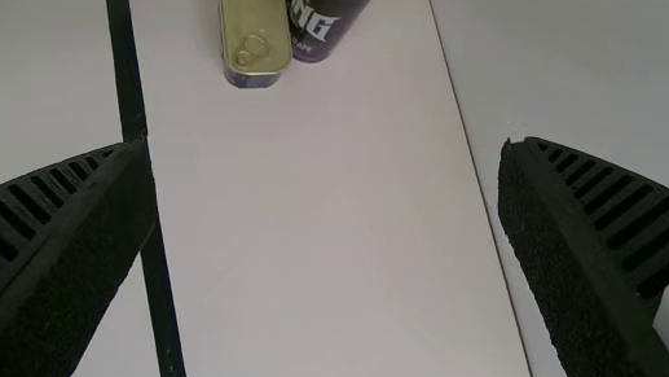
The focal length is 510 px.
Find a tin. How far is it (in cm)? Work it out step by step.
Position in the image: (256, 25)
Endpoints: (221, 28), (288, 24)
Size in pixels = √((288 − 221)² + (28 − 24)²) = 67 px
Physical size ≈ 5.7 cm
Distance = focal length × physical size ÷ size in pixels = 510 × 5.7 ÷ 67 = 43.4 cm
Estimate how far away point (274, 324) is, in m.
0.418
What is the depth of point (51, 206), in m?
0.086
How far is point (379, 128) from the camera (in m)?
0.498
